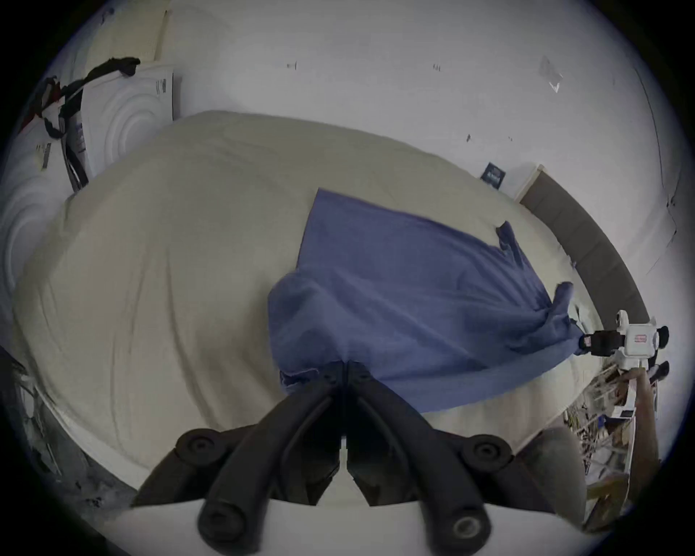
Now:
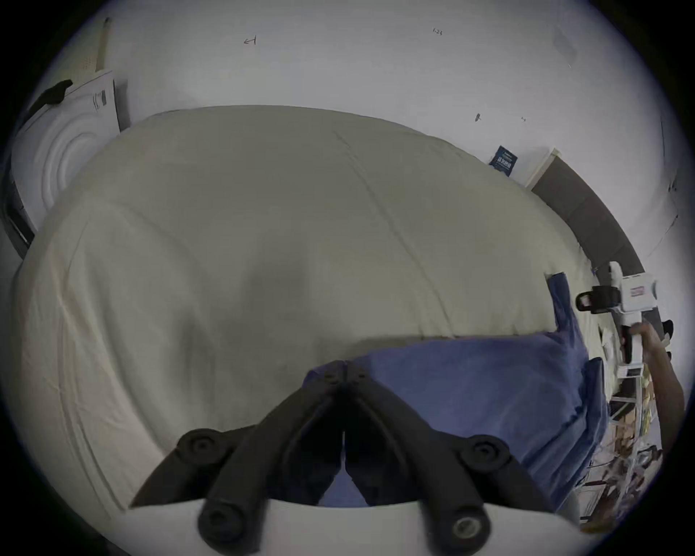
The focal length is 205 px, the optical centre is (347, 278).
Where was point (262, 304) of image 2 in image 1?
[321, 199]
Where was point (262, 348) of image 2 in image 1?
[321, 211]
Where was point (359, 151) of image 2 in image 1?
[370, 155]
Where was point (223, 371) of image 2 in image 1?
[301, 215]
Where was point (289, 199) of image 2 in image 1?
[330, 169]
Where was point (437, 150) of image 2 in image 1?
[430, 162]
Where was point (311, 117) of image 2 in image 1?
[337, 131]
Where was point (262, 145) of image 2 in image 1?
[308, 143]
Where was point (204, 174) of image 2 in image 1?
[277, 151]
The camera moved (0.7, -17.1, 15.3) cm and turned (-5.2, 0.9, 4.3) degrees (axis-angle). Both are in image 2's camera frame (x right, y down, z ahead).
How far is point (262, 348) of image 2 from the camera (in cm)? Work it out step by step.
Same point in image 1: (321, 211)
Lens distortion: too large to triangulate
Estimated depth ≈ 12.9 cm
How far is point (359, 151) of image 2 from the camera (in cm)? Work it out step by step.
Same point in image 1: (370, 155)
Lens distortion: too large to triangulate
Estimated depth ≈ 35.4 cm
